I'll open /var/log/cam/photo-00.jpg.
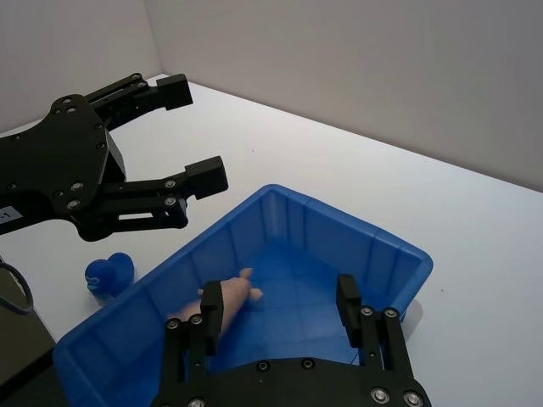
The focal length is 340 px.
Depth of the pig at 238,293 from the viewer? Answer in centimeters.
30.8
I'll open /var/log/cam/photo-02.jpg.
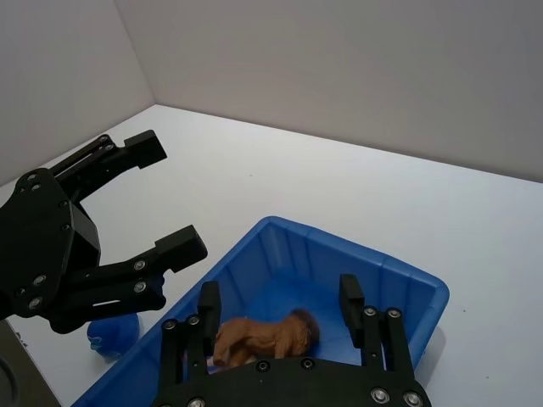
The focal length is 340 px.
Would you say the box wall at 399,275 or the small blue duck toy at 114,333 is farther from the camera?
small blue duck toy
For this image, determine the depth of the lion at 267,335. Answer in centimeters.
27.1
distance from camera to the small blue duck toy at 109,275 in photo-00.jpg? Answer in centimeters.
32.7
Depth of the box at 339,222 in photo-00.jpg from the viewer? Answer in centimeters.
31.0
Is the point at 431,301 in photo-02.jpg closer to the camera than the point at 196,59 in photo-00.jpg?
Yes.
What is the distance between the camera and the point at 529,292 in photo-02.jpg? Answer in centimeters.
30.2
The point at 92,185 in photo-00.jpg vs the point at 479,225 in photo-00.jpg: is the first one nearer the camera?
Yes.
